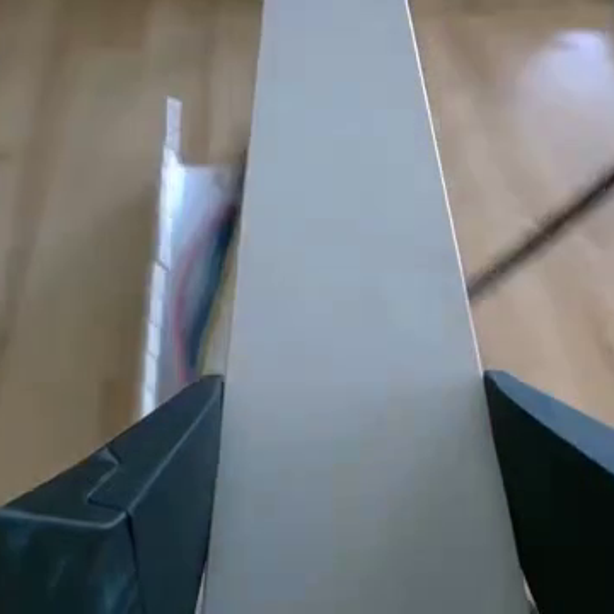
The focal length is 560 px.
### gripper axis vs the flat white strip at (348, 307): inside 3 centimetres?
yes

